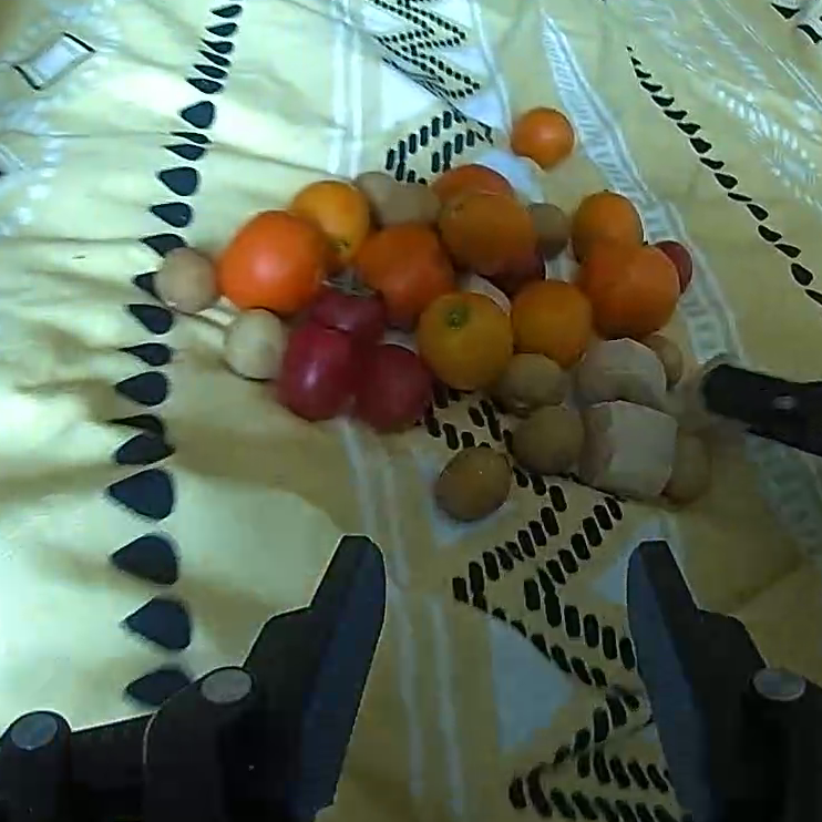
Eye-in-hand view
The depth at the tomato at (321, 369) is twenty-one centimetres.
